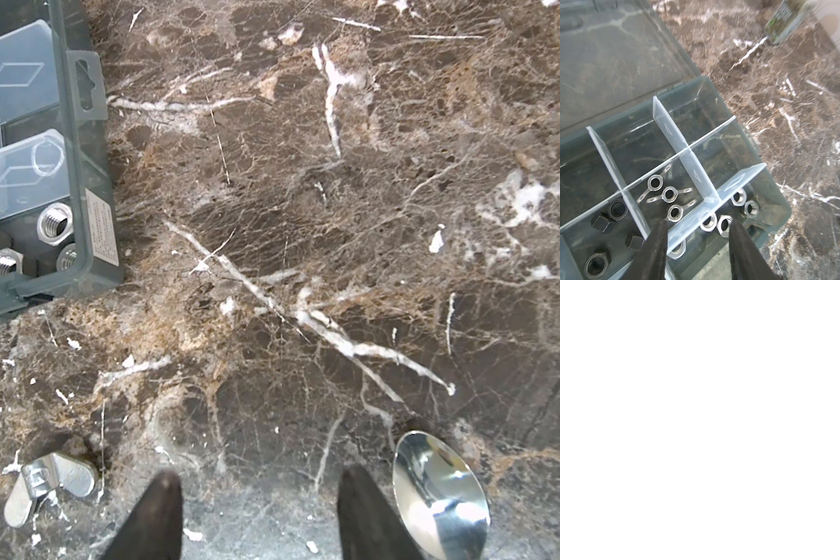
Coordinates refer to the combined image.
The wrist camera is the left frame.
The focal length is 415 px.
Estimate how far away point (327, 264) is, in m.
0.218
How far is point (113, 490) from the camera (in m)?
0.212
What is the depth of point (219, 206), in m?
0.238
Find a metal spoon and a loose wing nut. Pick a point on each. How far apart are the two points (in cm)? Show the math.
Metal spoon: at (440, 497), depth: about 17.3 cm
Loose wing nut: at (49, 481), depth: about 20.3 cm
Difference in the image plane: about 17.9 cm
Depth difference = 20.3 - 17.3 = 3.0 cm
Straight-line distance = sqrt(difference in the image plane^2 + depth difference^2) = sqrt(17.9^2 + 3.0^2) = 18.1 cm
